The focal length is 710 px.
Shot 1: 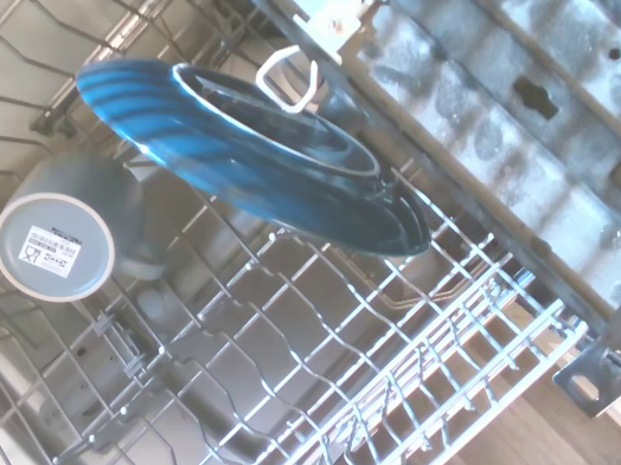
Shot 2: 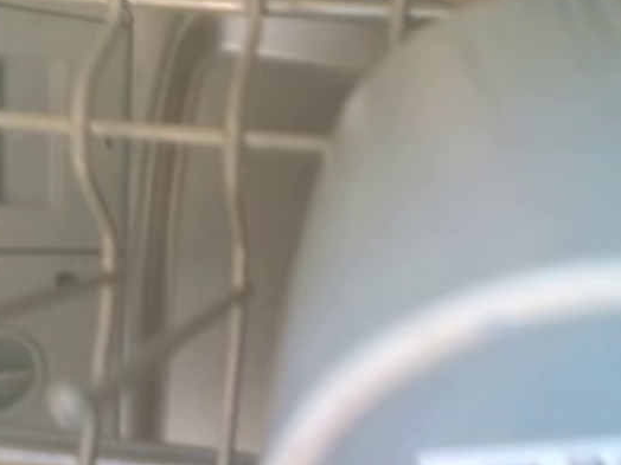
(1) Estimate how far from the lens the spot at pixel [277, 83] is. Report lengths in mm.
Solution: ~361mm
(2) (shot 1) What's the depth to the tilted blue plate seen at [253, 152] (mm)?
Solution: ~314mm
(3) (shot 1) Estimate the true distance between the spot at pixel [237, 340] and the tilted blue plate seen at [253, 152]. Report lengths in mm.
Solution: ~280mm
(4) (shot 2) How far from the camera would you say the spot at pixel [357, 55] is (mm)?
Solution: ~365mm
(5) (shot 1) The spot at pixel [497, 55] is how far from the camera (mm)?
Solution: ~291mm
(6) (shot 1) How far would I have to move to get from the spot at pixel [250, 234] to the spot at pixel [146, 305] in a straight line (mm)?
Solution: ~100mm
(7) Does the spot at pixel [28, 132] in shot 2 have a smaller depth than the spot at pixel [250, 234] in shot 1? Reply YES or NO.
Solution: YES
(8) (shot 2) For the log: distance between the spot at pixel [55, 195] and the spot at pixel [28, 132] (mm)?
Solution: ~28mm
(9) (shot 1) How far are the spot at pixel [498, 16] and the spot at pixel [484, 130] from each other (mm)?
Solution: ~45mm
